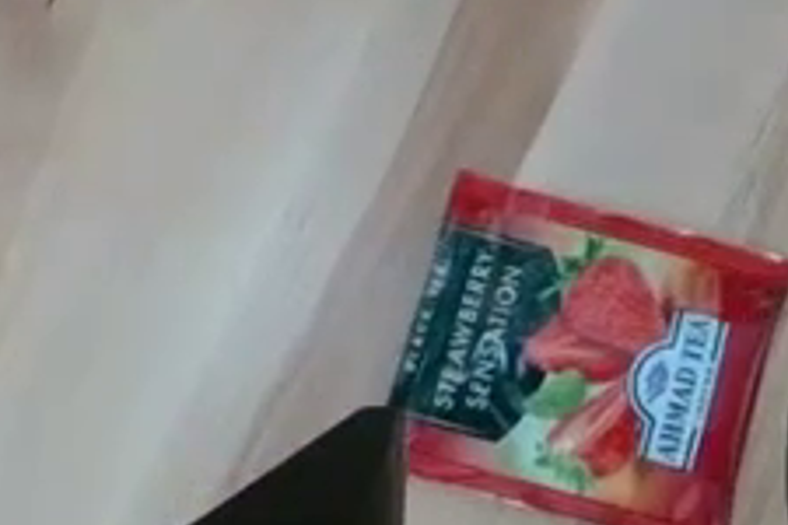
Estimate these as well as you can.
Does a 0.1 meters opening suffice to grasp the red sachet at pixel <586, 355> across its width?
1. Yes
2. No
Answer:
1.
